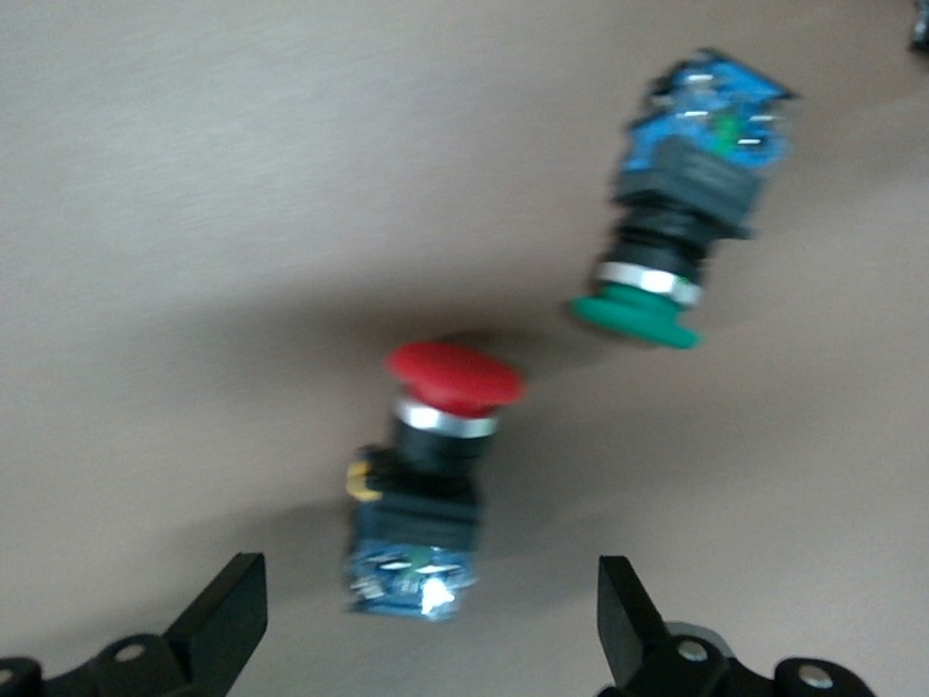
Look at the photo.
What size is the red button along its longest edge? A rough figure will do.
Answer: Approximately 38 mm.
Estimate how far the green cap at (630,311) lies from the red button at (453,378) in the physical scene. A rough figure will do.
Answer: About 54 mm.
